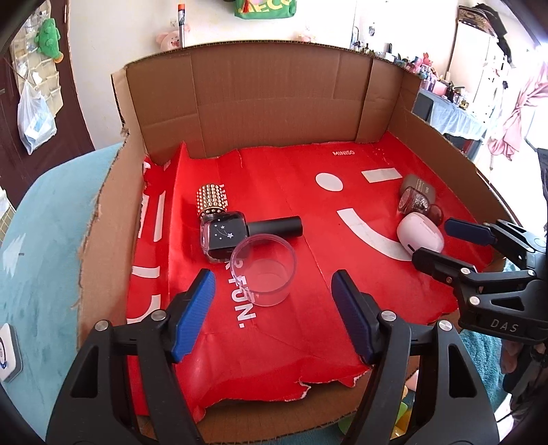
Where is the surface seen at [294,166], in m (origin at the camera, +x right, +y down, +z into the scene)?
(0.025, -0.059, 0.234)

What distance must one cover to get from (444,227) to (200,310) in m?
0.223

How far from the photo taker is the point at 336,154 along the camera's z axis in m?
0.260

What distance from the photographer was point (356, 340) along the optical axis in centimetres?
7.0

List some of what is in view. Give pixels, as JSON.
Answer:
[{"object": "clear cup", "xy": [263, 269]}]

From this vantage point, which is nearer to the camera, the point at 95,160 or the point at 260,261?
the point at 260,261

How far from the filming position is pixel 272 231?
0.509 feet

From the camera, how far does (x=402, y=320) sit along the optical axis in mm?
64

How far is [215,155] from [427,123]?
0.283 m

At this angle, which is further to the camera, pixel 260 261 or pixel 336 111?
pixel 336 111

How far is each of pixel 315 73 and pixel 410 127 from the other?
16.0 centimetres

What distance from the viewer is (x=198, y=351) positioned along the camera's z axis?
102 mm

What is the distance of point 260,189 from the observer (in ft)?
0.672

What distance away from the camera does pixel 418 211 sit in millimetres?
179

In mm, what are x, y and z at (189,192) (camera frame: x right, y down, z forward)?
(-78, -25, 188)

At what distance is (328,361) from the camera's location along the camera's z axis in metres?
0.108

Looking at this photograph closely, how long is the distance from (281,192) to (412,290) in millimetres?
152

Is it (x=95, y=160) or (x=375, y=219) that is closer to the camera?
(x=375, y=219)
